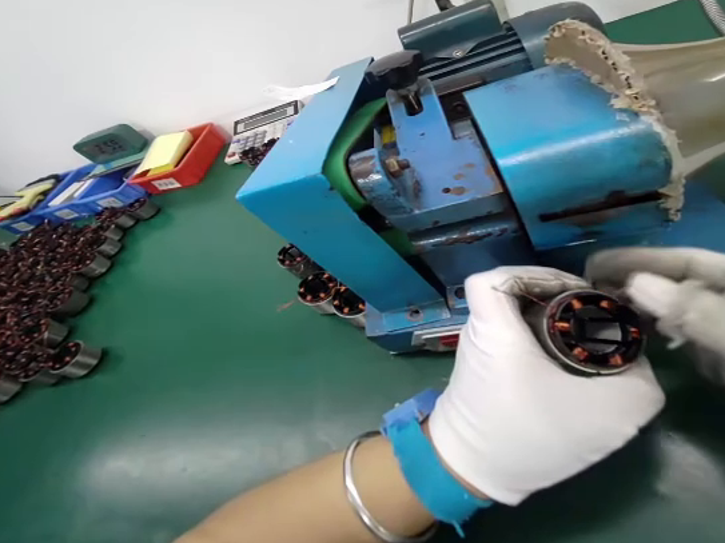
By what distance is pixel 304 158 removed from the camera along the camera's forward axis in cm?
21.2

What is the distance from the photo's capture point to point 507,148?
0.205 m

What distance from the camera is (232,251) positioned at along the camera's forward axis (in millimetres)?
622

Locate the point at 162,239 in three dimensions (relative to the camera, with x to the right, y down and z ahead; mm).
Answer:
(-341, -75, 722)

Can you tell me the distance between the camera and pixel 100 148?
896 mm

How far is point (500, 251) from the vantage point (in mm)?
270

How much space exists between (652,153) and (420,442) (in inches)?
8.38

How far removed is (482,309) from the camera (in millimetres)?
207

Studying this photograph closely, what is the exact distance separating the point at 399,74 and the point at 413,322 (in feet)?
0.790

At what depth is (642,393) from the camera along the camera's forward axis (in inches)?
7.81

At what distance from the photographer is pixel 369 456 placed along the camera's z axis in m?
0.255

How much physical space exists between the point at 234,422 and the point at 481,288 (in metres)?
0.317

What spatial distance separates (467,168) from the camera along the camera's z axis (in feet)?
0.760

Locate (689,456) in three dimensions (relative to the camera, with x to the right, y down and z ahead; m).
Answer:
(0.247, 0.177, 0.375)

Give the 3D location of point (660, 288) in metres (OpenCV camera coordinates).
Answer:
(0.118, 0.007, 0.174)

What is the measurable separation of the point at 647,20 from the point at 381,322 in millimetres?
720

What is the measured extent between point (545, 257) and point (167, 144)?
83.0 centimetres
